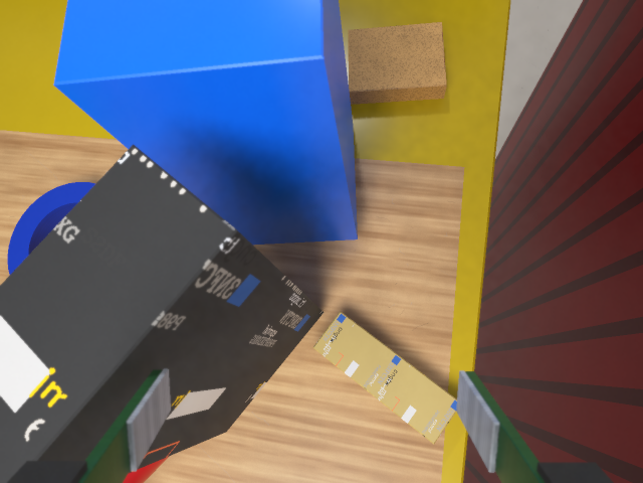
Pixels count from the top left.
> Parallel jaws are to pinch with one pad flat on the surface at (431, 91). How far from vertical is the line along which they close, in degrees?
88 deg.
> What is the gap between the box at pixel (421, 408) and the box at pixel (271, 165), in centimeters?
6.2 cm.
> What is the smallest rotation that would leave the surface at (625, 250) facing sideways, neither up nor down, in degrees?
0 deg.
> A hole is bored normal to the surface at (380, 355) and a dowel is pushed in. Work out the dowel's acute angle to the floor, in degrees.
90 deg.
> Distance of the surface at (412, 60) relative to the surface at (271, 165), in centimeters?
22.5 cm.
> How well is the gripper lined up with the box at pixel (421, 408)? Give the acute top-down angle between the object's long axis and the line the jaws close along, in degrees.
37 deg.
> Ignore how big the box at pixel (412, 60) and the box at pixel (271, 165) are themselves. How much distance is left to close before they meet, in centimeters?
2.2 cm.
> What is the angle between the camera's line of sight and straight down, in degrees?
17 deg.
